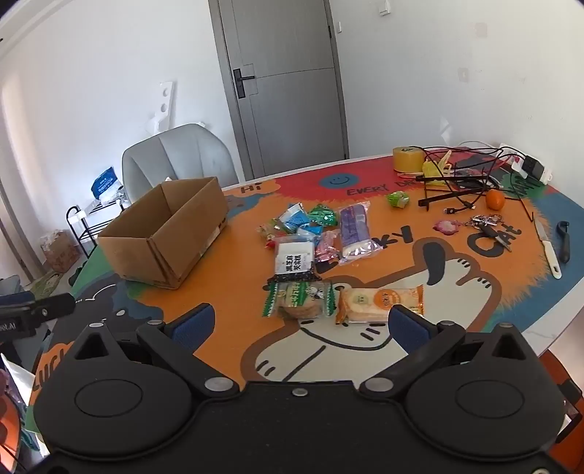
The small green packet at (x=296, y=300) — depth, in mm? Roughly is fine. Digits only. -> 306
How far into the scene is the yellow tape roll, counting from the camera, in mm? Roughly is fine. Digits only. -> 590
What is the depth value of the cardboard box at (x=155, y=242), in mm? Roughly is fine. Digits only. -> 328
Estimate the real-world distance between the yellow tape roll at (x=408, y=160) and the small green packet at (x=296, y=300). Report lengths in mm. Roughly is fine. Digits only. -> 462
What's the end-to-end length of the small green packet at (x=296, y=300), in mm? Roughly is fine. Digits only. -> 80
